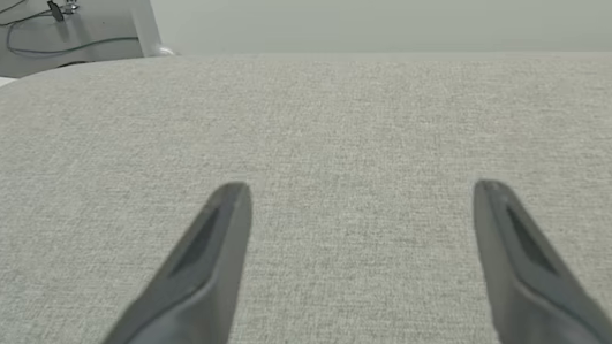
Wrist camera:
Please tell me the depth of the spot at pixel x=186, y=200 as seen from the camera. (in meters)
It's roughly 0.277 m from the lens.
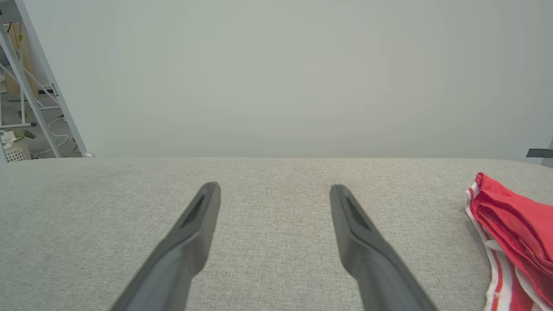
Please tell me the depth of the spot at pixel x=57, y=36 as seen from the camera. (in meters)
It's roughly 0.658 m from the lens.
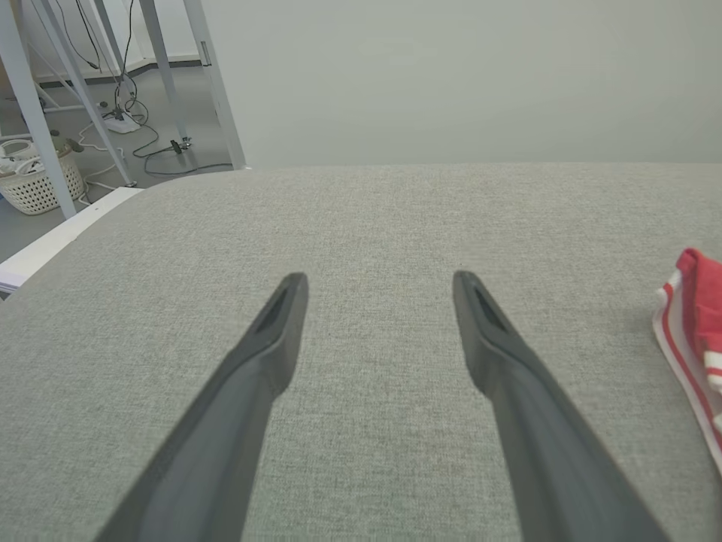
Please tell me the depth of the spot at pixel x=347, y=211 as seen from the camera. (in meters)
It's roughly 0.319 m from the lens.
